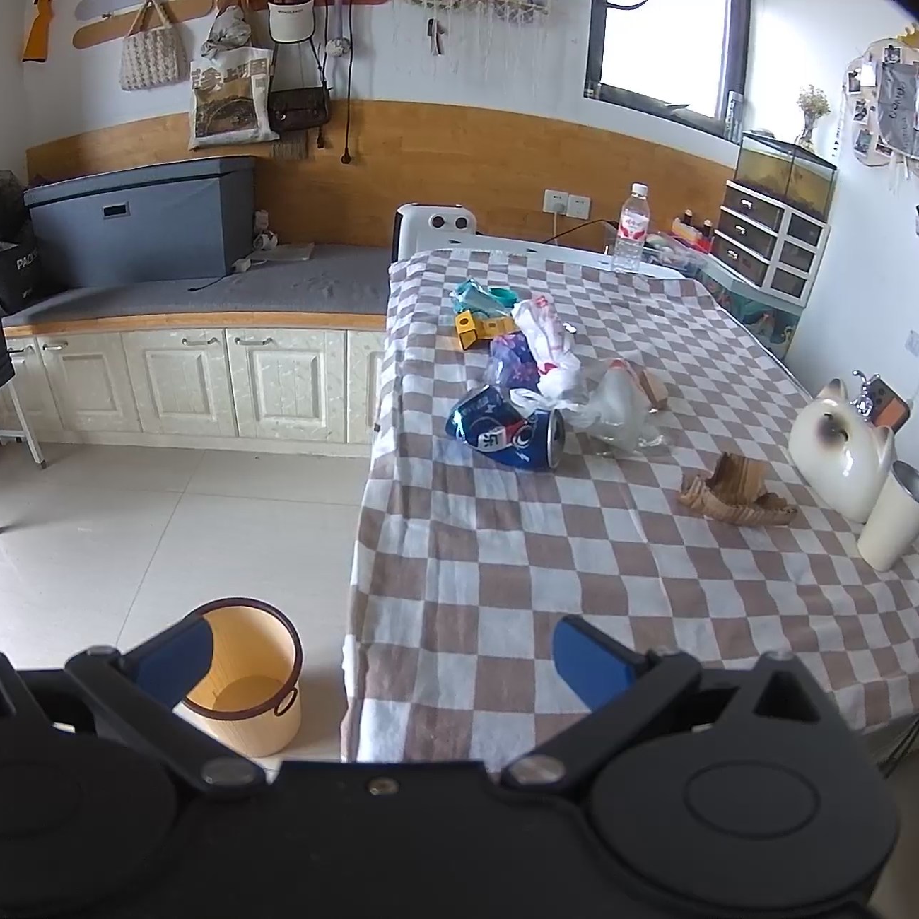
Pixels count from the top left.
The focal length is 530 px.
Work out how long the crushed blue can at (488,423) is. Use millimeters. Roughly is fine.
105 millimeters.
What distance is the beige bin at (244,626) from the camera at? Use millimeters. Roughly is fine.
960 millimeters.
